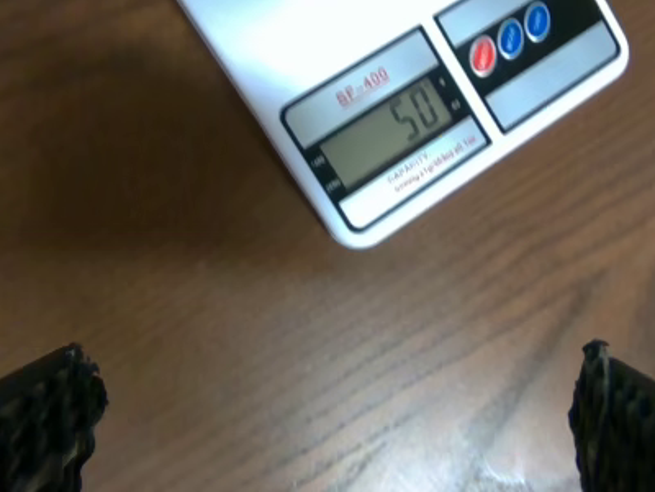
jaw tip to the scale near 408,63 distance: 144 mm
the display near 405,122 forward separation from the fingertips along the approach axis: 127 mm
the display near 405,122 above/below tool axis (wrist cam): 8 mm up
